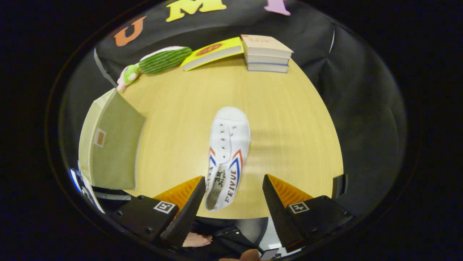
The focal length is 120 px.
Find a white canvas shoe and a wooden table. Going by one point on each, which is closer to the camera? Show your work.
White canvas shoe: at (227, 152), depth: about 21.8 cm
Wooden table: at (282, 119), depth: about 29.9 cm
Compare the depths: 21.8 < 29.9
Closer: white canvas shoe
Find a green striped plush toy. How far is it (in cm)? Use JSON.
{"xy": [159, 61], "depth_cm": 34.5}
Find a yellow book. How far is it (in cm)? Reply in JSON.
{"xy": [213, 52], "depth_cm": 33.9}
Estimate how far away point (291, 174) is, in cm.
22.5
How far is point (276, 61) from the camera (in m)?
0.342
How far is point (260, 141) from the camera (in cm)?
26.9
